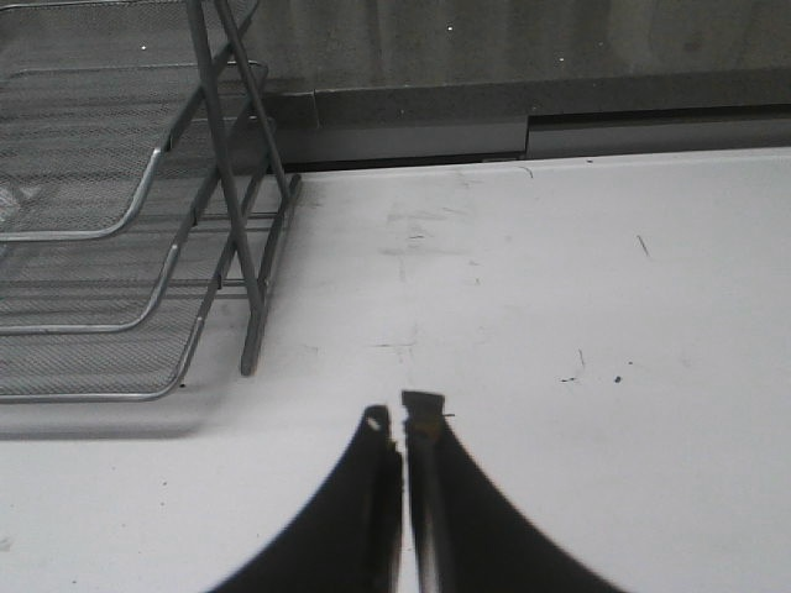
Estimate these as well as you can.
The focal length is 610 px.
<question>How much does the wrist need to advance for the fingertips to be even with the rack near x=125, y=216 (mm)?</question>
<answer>239 mm</answer>
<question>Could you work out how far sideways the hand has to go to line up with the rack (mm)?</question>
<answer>left: 156 mm</answer>
